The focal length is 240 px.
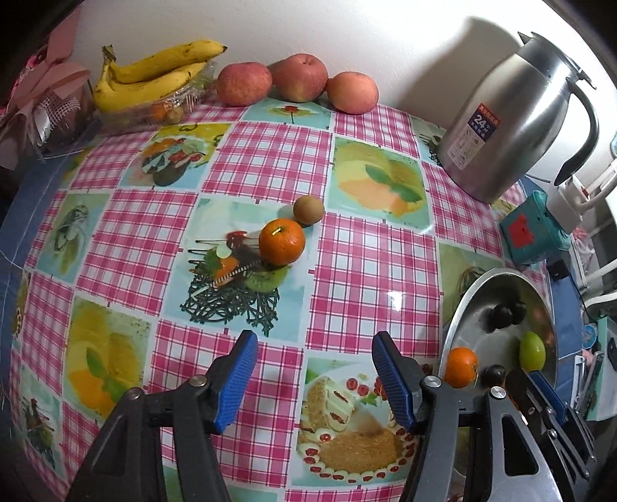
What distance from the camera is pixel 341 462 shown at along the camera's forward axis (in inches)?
5.66

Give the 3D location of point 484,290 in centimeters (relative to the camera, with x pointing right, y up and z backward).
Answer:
(17.0, -1.8, -18.9)

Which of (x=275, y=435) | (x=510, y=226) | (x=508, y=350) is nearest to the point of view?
(x=275, y=435)

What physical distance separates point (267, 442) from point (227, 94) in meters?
0.386

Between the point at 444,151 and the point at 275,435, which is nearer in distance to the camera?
the point at 275,435

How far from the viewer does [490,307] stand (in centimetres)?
20.7

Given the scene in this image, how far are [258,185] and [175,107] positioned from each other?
0.184m

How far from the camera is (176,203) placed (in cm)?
19.9

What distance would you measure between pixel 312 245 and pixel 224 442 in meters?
0.180

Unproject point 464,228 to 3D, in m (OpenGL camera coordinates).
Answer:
(0.180, 0.052, -0.237)

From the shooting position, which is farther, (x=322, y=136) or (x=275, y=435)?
(x=322, y=136)

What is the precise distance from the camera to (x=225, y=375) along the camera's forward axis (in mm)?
78

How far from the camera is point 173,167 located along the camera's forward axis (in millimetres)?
211

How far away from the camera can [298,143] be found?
242mm

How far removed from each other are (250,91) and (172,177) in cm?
15.7

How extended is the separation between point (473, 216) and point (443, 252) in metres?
0.090

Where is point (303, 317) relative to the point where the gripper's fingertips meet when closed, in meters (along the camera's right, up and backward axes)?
(-0.007, -0.001, -0.051)

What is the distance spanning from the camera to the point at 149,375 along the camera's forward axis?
5.76 inches

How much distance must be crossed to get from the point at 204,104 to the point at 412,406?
410mm

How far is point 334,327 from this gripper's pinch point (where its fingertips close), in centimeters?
5.5

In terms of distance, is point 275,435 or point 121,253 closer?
point 275,435

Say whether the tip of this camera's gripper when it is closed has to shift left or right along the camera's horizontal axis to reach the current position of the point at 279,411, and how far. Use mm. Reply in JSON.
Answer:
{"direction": "left", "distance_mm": 24}

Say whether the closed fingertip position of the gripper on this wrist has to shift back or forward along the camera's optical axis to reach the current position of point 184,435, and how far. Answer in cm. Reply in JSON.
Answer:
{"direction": "back", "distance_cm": 8.2}

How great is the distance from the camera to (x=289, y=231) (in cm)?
17.3

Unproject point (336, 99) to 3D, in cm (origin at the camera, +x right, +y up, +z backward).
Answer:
(3.2, 23.9, -26.3)

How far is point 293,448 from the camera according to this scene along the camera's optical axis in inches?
5.70

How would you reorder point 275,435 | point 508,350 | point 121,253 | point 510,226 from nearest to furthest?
point 275,435
point 121,253
point 508,350
point 510,226
